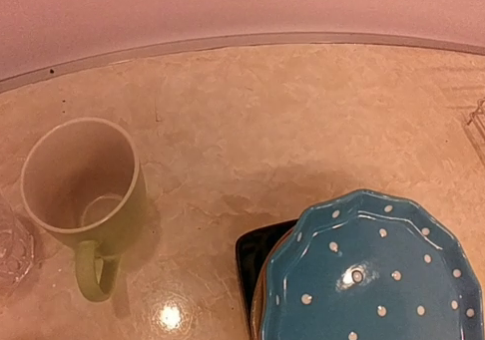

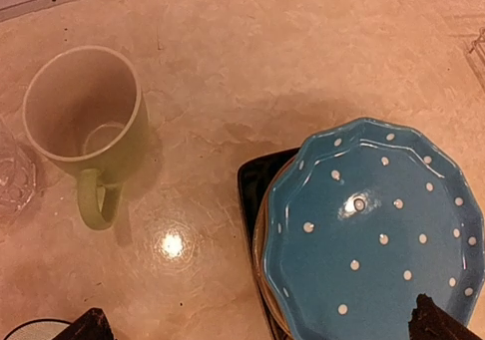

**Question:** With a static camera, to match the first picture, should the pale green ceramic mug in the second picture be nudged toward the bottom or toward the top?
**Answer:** toward the bottom

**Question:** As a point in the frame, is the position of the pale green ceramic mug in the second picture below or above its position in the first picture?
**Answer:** above

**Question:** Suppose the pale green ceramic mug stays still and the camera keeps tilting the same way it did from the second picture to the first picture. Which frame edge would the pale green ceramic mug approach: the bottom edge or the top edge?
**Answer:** the bottom edge

